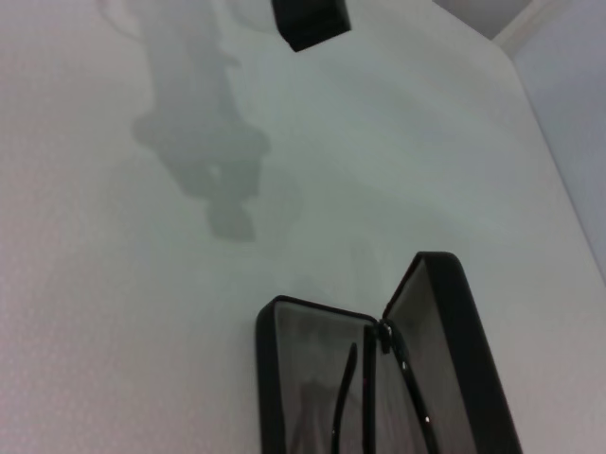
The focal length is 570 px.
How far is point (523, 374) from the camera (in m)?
0.365
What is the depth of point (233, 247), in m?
0.283
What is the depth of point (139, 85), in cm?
30.9
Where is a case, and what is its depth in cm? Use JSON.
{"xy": [404, 382], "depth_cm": 24.9}
